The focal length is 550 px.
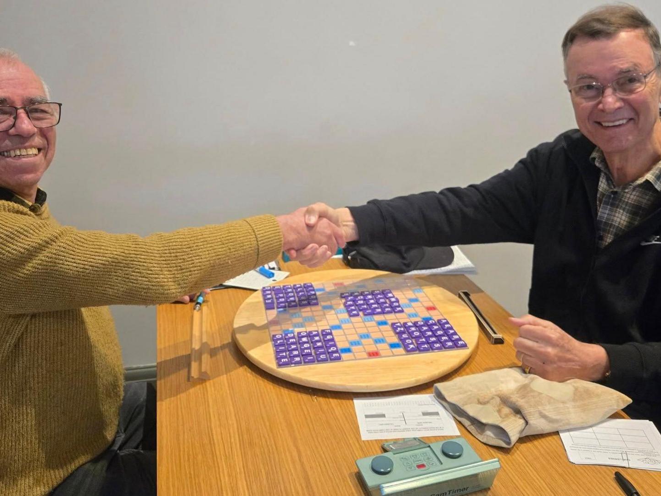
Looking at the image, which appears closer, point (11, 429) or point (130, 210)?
point (11, 429)

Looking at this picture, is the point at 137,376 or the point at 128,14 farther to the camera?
the point at 137,376

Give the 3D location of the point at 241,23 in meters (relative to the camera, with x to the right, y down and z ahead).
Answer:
(-0.32, -0.82, 2.02)

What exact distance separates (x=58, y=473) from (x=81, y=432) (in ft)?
0.28

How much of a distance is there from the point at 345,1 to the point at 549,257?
122 cm

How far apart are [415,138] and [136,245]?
1.53 metres

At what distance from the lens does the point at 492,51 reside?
224 cm

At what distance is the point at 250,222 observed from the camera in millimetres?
1223

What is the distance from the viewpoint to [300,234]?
4.53 feet

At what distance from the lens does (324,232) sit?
1473mm

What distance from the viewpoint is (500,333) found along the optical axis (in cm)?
132

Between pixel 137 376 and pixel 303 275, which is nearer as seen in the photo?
pixel 303 275

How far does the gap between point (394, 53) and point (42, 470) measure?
1.81 meters

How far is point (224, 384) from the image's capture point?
1.12 metres

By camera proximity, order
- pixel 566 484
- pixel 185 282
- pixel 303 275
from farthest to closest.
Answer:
pixel 303 275, pixel 185 282, pixel 566 484

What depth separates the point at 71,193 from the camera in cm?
210

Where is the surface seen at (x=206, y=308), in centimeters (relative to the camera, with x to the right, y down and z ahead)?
(-32, 16, 145)

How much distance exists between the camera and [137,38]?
197 cm

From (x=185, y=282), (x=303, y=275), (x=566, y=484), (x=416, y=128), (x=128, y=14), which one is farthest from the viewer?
(x=416, y=128)

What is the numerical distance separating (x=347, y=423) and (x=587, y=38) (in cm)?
107

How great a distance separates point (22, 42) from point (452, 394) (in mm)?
1819

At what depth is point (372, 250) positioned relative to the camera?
1.72m

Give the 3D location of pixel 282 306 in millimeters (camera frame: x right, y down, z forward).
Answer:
(-121, 146, 1396)
